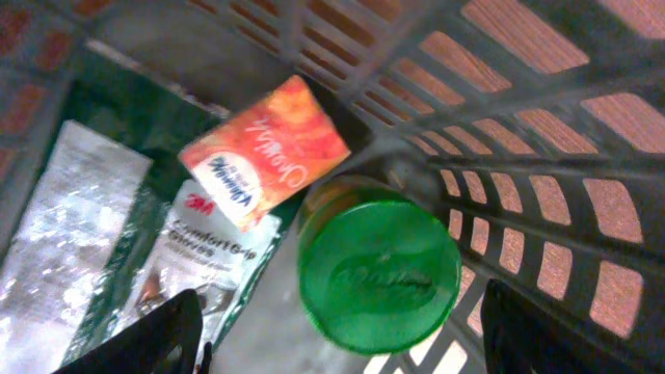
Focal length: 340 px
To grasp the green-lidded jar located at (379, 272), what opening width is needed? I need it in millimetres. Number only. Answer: 57
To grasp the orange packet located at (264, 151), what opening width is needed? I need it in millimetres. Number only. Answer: 43
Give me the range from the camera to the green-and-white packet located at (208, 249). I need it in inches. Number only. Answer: 6.7
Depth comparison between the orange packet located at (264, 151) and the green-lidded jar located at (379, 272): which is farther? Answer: orange packet
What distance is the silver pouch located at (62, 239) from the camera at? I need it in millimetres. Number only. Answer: 164
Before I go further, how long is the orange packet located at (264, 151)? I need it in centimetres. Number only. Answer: 6.5
